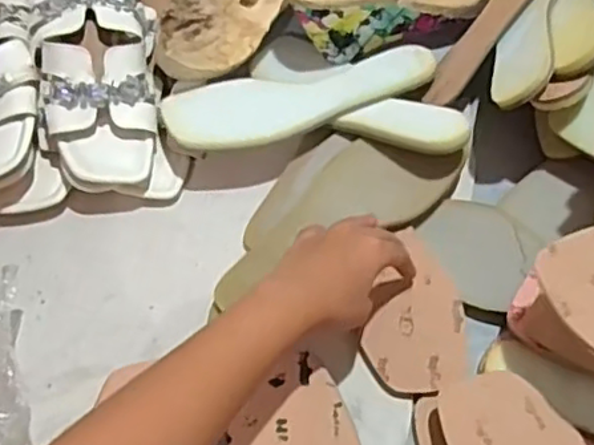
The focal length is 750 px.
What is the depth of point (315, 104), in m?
0.637
